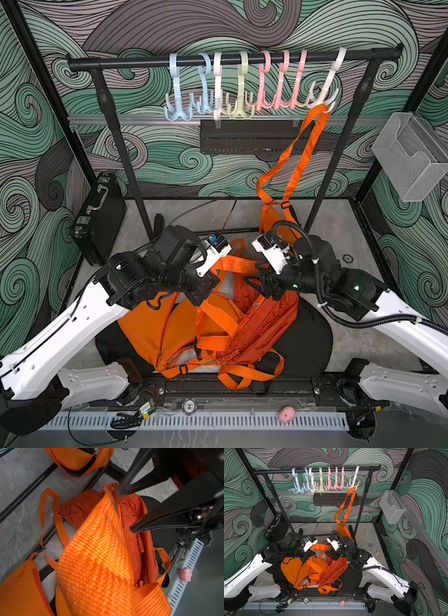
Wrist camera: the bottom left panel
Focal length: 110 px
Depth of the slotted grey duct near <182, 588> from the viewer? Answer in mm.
392 mm
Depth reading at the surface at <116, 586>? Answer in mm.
69 mm
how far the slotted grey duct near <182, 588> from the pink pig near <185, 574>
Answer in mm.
50 mm
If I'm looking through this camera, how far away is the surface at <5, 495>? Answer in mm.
401 mm
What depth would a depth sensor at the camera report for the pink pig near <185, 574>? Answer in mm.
381 mm
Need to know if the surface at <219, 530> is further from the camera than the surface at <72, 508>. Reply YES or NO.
YES
